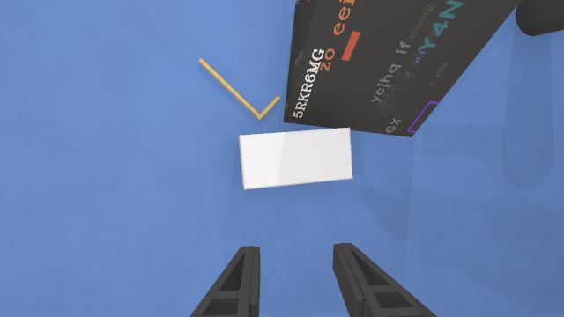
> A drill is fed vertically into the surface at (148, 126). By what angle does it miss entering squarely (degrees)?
0
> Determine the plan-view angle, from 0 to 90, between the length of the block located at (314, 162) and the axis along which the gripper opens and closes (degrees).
4
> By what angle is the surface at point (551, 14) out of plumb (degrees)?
8
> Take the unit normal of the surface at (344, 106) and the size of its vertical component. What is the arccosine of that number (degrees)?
49
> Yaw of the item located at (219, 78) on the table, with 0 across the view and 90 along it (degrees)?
43
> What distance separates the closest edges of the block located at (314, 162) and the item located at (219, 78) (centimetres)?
1.4
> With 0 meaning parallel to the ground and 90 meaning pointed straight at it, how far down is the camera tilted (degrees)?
80
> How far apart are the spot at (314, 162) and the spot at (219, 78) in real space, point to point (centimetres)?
12.1
